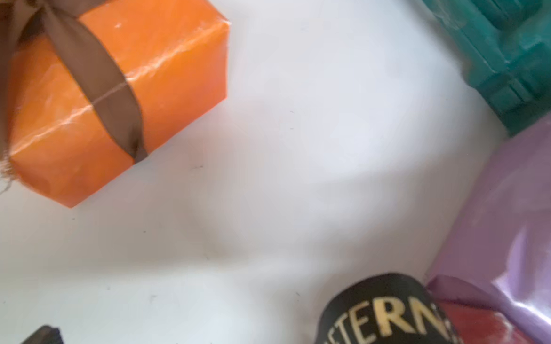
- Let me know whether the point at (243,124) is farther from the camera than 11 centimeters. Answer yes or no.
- Yes
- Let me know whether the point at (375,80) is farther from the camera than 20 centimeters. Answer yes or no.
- Yes
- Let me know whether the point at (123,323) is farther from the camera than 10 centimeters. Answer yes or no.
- Yes
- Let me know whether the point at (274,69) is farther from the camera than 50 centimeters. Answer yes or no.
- No
